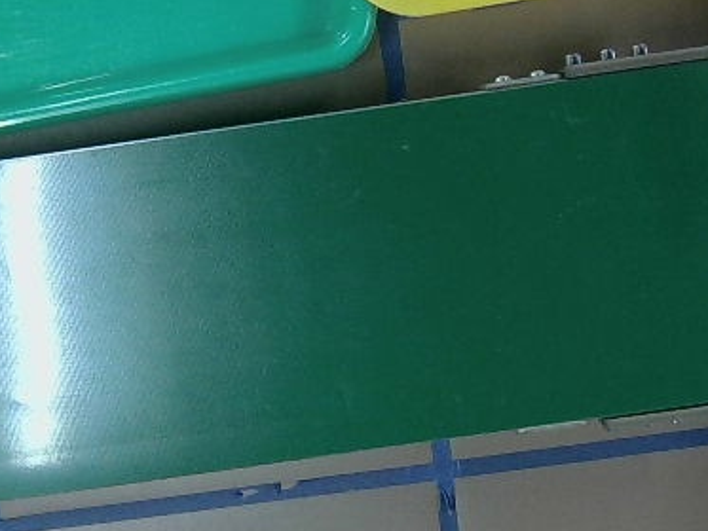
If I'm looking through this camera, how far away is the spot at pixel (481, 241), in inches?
14.9
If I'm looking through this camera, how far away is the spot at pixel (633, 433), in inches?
18.1
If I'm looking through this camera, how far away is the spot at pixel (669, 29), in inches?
16.8
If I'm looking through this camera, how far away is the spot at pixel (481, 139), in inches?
14.7
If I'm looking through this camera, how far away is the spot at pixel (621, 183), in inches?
14.7
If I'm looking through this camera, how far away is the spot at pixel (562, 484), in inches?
18.4
